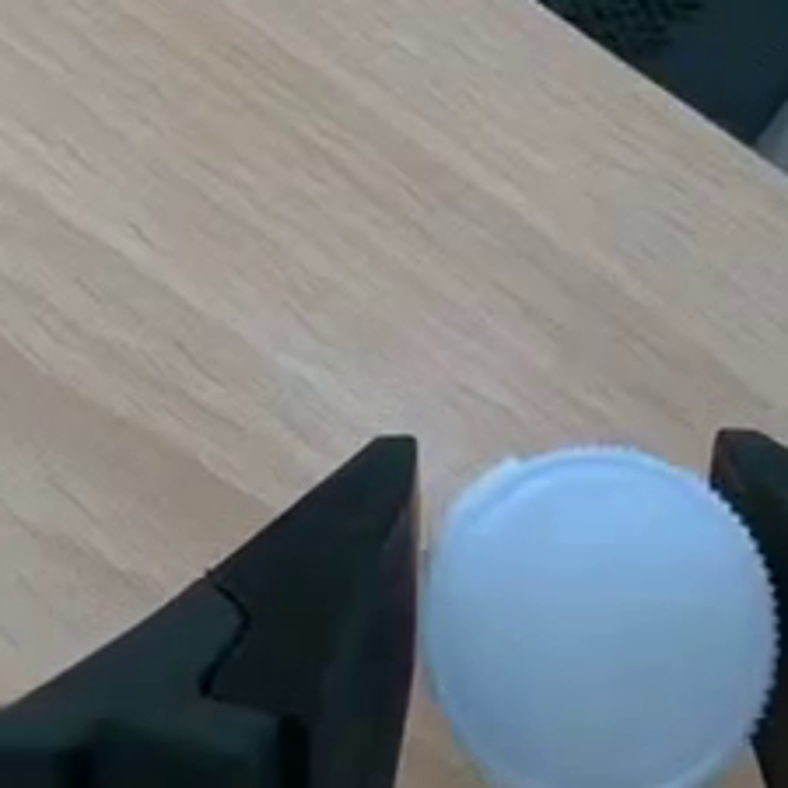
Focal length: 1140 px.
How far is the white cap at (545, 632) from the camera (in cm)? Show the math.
Actual span ≈ 2.6 cm
Edge pixels: (422, 632), (775, 632)
Span in the image = 775 − 422 = 353 px
Distance = focal length × actual span / span in the image = 1140 × 2.6 / 353 = 8.4 cm
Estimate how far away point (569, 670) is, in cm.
8.0
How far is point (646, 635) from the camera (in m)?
0.080
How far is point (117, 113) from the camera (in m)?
0.164
